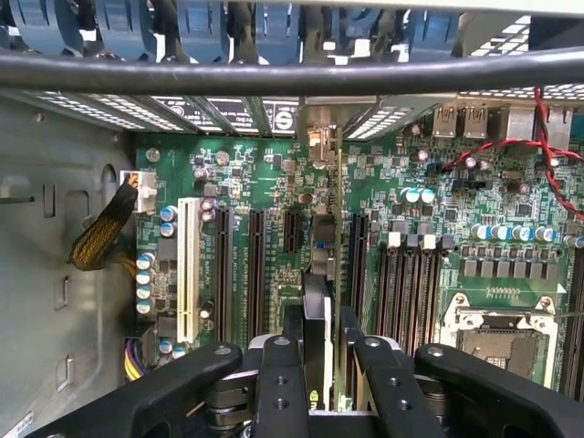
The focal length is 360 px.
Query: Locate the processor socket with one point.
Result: (497,328)
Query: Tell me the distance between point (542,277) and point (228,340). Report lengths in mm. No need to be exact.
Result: About 201mm
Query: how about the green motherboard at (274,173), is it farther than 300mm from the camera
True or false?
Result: False
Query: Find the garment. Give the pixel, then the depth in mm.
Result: I can't find the garment in this picture.
